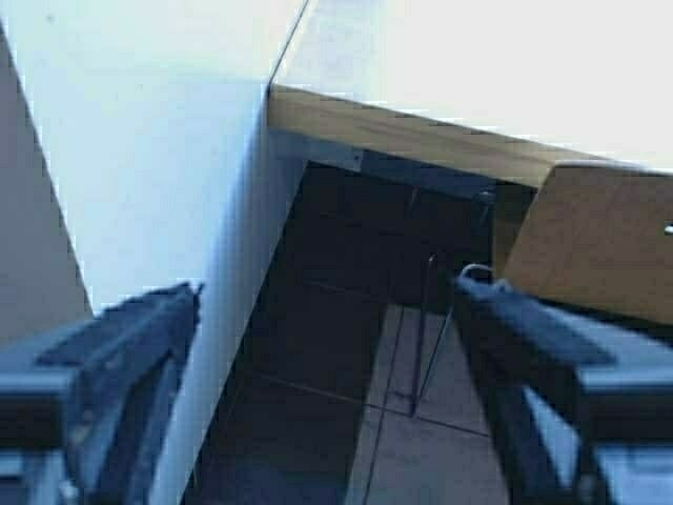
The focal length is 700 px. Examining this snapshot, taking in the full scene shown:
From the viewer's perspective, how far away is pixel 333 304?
1.56 m

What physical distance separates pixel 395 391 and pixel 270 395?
26.1 cm

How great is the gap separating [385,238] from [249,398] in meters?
0.52

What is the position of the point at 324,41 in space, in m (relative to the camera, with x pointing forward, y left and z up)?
(0.992, 0.016, 0.331)

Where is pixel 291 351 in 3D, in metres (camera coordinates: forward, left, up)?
(1.484, 0.094, -0.171)

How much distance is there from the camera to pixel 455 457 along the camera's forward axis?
1.38 meters

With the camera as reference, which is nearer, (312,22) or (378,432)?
(312,22)

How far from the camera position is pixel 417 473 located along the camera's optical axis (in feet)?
4.45

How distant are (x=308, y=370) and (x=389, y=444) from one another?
0.23 meters

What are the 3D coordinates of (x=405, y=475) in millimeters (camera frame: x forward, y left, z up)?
(1353, -136, -398)

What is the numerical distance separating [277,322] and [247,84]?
78.3 cm

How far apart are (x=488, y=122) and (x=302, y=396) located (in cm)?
72.7

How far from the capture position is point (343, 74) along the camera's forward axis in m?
0.95

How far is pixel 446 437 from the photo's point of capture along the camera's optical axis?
140.8 centimetres

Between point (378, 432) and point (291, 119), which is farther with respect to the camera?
point (378, 432)

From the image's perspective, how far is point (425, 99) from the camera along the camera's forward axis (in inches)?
37.12

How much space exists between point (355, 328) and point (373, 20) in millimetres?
704

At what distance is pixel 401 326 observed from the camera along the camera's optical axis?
5.076ft

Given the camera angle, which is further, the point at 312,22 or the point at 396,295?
the point at 396,295

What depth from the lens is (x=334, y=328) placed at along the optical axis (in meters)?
1.53

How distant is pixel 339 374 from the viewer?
1.46m
